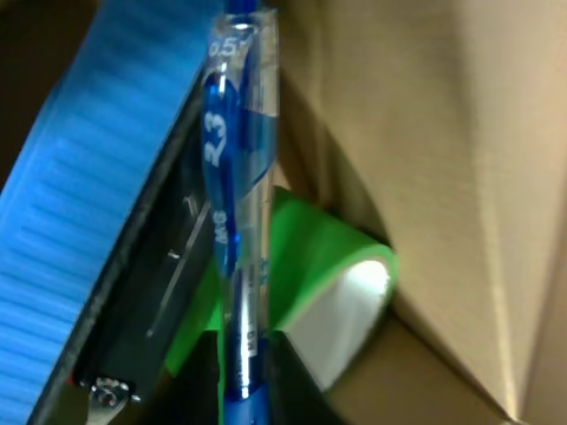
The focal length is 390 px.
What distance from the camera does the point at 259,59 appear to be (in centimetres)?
7.1

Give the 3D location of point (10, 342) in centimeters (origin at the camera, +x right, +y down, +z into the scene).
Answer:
(-5.9, 2.8, 7.7)

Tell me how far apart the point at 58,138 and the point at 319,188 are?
118 mm

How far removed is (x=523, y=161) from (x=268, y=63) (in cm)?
10.0

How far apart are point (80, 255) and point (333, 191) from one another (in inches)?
4.30

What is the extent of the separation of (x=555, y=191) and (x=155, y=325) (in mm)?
175

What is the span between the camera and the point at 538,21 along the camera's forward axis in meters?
0.127

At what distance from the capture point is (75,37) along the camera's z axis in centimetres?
12.2

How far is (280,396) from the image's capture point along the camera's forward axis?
2.47 inches

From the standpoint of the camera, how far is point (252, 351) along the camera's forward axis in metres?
0.078

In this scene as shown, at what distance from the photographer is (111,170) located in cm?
7.6

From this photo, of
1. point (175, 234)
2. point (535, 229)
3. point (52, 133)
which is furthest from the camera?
point (535, 229)

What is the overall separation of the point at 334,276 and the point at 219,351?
5.1cm

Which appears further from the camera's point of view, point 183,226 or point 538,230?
point 538,230

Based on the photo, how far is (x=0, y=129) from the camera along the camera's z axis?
0.124 metres

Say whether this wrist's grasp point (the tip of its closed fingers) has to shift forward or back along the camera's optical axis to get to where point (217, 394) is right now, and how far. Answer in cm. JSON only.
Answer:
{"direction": "back", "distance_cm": 2.7}

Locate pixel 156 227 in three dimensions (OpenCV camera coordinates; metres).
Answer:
(-0.031, 0.004, 0.091)

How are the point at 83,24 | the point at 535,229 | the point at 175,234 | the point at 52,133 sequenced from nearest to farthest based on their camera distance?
the point at 52,133 → the point at 175,234 → the point at 83,24 → the point at 535,229

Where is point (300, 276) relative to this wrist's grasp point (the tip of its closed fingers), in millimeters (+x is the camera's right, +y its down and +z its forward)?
(14, -14, 23)

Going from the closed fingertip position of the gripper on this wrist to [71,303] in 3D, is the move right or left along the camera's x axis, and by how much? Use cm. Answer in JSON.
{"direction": "left", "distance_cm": 3.7}

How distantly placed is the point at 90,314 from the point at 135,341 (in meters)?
0.016

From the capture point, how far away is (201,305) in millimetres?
102

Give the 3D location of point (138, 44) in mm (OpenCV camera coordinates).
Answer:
(-29, -33, 73)

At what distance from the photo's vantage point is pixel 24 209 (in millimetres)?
72

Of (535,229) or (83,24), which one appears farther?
(535,229)

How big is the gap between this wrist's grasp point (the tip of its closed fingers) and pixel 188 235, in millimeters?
32

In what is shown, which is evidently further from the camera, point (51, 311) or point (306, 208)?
point (306, 208)
